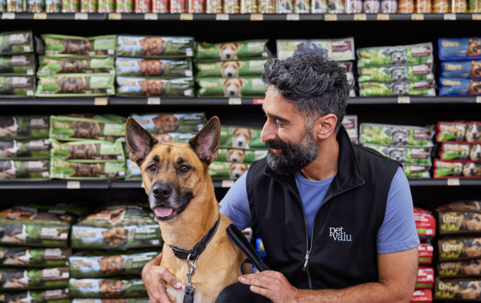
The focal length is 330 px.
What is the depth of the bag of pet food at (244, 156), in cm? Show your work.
Opposite edges: (217, 154), (265, 156)
True size ≈ 37.7 cm
Apparent size = √((265 − 217)² + (156 − 154)²) = 48 px
Depth = focal length × true size ÷ apparent size = 330 × 37.7 ÷ 48 = 259.2 cm
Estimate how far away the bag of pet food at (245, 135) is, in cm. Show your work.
Opposite edges: (220, 142), (265, 145)
True size ≈ 36.3 cm
Apparent size = √((265 − 220)² + (145 − 142)²) = 45 px
Depth = focal length × true size ÷ apparent size = 330 × 36.3 ÷ 45 = 266.2 cm
